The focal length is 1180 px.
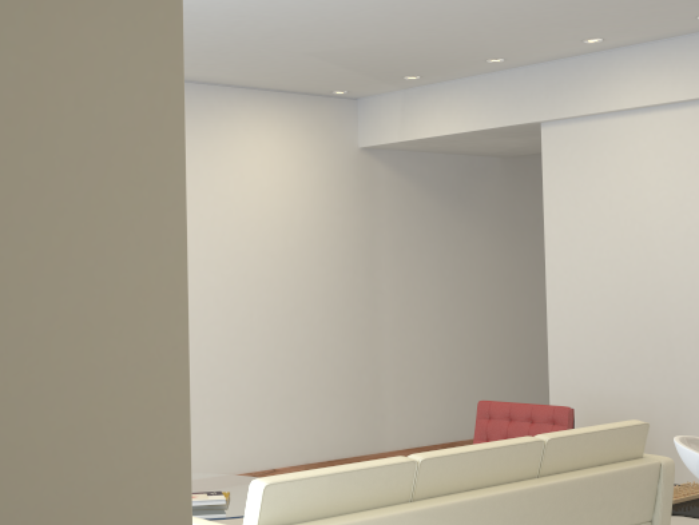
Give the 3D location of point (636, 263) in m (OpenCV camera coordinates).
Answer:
(1.99, 0.01, 8.35)

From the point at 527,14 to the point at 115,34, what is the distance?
214 inches

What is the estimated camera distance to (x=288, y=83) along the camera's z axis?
9410 mm

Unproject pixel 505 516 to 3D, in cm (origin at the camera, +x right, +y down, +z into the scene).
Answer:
(65, 106, 501)

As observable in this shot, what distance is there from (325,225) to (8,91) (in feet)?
26.8

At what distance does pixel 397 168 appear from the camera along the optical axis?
34.9ft

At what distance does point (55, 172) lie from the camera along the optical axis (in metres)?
1.95

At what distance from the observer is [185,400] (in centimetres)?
211

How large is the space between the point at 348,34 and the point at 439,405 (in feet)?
14.5

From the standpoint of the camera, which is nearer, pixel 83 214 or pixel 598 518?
pixel 83 214

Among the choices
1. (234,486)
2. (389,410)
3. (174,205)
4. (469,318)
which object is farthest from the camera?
(469,318)

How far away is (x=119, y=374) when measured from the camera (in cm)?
202

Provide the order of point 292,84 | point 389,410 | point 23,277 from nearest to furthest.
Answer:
point 23,277 → point 292,84 → point 389,410

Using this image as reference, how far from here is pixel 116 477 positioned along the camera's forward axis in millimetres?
2015

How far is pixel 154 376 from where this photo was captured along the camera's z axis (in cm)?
207

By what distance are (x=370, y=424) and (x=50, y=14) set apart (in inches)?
339

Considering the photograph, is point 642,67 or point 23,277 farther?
point 642,67

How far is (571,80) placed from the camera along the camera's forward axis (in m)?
8.63

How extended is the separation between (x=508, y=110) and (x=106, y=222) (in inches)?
289

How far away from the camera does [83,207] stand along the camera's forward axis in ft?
6.50

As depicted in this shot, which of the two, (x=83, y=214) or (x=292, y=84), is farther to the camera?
(x=292, y=84)

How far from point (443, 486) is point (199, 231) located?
4726 mm

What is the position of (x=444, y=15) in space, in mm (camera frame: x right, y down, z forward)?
(568, -1484, 7097)
